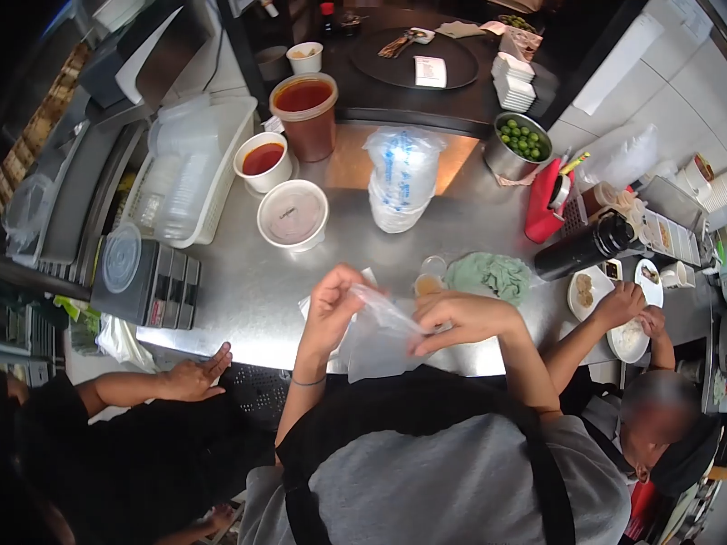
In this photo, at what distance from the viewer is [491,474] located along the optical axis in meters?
0.160

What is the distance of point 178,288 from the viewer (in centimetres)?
50.2

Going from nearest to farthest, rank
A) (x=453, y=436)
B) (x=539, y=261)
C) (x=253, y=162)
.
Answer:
(x=453, y=436)
(x=539, y=261)
(x=253, y=162)

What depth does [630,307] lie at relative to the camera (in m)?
0.361

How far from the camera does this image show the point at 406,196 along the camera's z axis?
38.6cm

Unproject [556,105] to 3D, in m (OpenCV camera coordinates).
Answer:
(0.466, -0.432, 0.483)

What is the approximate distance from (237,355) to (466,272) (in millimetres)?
515

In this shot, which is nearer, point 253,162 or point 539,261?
point 539,261

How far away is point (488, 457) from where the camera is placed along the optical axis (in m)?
0.176

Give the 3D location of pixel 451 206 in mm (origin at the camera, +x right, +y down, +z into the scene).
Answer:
(199, -153, 604)

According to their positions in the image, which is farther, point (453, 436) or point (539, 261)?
point (539, 261)

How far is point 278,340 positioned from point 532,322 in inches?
21.68

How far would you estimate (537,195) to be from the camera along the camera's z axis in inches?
22.22

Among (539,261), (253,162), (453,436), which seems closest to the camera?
(453,436)

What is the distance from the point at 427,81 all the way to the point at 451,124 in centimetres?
14.2

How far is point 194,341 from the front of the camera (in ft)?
1.779

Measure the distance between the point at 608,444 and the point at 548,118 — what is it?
0.825 metres

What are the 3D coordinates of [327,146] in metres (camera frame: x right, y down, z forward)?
(-0.092, -0.298, 0.613)

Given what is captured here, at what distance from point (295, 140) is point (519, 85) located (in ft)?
1.966

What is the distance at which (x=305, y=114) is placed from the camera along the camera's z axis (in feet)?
1.467

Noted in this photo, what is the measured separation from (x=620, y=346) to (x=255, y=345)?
2.986ft

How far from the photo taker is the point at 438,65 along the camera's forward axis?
61.6 centimetres
